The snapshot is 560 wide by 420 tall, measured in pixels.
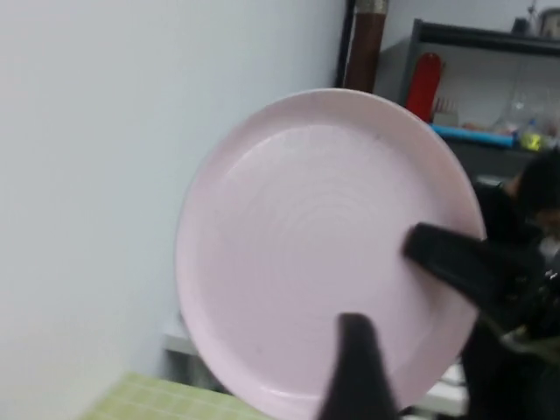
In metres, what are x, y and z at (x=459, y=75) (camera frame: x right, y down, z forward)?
(0.642, -0.498, 1.864)

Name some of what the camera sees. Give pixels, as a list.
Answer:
- pink plate (307, 236)

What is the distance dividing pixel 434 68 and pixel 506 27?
0.252 meters

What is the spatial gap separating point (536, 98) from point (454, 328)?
1.759 m

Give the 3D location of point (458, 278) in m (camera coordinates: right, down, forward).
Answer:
(0.101, 0.034, 0.293)

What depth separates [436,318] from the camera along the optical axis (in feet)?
1.004

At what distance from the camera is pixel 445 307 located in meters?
0.304

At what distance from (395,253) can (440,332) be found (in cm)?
5.1

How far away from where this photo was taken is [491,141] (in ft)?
5.900

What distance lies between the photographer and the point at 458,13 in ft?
5.870

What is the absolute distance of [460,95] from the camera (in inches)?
74.02

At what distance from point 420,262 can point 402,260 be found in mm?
10

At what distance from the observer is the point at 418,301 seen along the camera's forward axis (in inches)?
12.13

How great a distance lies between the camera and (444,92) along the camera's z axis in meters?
1.890

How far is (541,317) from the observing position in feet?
0.884
